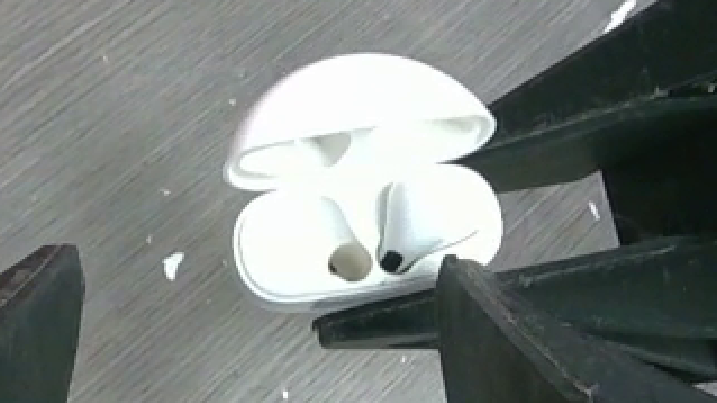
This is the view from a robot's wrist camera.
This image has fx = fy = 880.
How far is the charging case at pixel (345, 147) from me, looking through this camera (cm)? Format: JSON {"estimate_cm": 14.8}
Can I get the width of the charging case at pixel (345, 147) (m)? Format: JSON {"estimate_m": 0.038}
